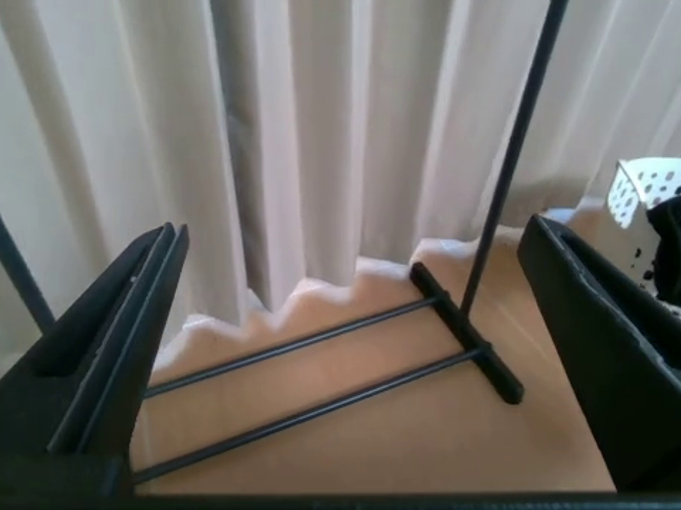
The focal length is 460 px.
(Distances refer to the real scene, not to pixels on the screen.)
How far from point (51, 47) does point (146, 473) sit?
70.0 centimetres

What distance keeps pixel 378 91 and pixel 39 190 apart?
0.63m

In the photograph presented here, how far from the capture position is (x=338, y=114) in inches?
33.00

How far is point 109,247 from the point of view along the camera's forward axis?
788 millimetres

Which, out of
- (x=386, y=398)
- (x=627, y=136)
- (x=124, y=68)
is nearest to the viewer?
(x=124, y=68)

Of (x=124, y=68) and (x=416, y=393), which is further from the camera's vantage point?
(x=416, y=393)

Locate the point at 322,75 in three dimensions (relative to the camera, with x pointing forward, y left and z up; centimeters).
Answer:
(79.9, 3.2, 31.1)

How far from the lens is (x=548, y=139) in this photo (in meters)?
1.14

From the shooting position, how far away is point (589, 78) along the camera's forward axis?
103.9cm

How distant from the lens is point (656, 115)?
50.23 inches

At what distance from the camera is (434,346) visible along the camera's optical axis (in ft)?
3.48

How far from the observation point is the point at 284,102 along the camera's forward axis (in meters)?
0.81

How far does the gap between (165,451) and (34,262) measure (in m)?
0.42

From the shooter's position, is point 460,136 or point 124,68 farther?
point 460,136

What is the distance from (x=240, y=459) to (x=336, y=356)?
298mm

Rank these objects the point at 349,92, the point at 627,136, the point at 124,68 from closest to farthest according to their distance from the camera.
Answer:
the point at 124,68 → the point at 349,92 → the point at 627,136

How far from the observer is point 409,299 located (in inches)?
46.17

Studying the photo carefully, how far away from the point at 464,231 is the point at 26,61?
1.02 metres

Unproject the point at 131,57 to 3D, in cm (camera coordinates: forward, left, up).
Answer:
(67.2, 31.3, 29.6)

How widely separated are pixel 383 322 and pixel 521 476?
422 millimetres

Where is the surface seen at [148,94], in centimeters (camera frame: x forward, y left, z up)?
(71.4, 30.5, 25.5)

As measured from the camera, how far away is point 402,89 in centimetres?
90.5

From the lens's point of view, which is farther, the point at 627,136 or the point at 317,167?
the point at 627,136
